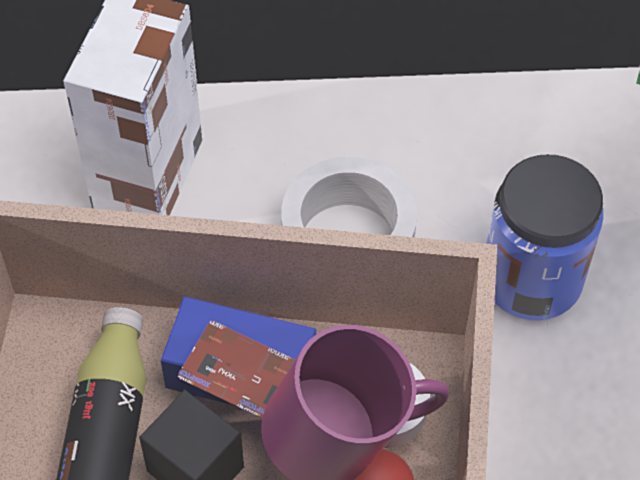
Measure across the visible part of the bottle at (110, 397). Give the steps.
Real span ≈ 4.9 cm
Opposite edges: (74, 390), (141, 404)
Span in the image = √((141 − 74)² + (404 − 390)²) = 68 px
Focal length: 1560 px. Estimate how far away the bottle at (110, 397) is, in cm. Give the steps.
Depth = focal length × real span ÷ span in the image = 1560 × 4.9 ÷ 68 = 112.4 cm
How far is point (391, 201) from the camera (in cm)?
123.2
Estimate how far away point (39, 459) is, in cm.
115.3
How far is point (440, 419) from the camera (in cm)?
117.1
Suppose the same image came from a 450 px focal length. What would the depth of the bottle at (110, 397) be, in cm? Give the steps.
Depth = focal length × real span ÷ span in the image = 450 × 4.9 ÷ 68 = 32.4 cm
